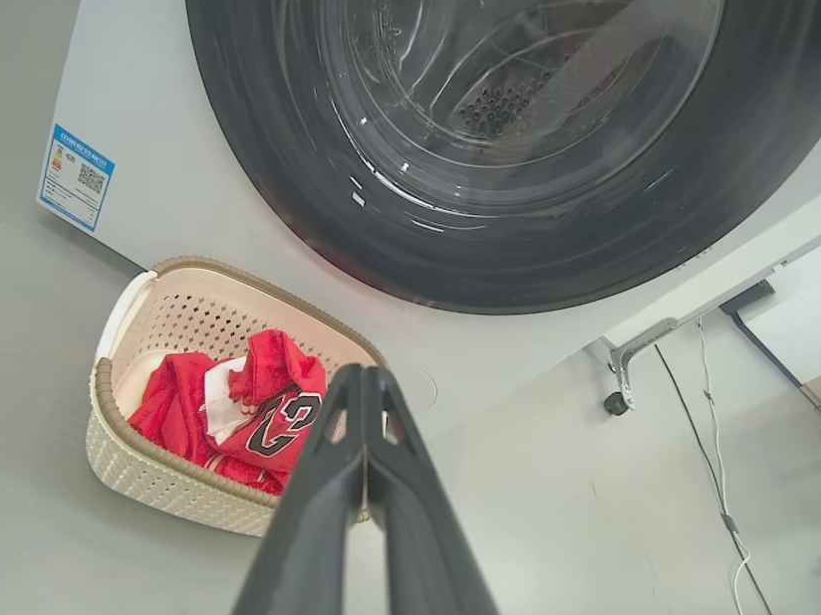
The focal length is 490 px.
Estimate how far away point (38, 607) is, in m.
0.364
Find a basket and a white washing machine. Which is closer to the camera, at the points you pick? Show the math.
Basket: pixel (193, 307), depth: about 50.4 cm
White washing machine: pixel (472, 135), depth: about 44.9 cm
Comparison: 44.9 < 50.4
Answer: white washing machine
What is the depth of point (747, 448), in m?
1.790
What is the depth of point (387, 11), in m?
0.399
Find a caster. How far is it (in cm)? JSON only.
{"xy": [614, 401], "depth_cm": 120.5}
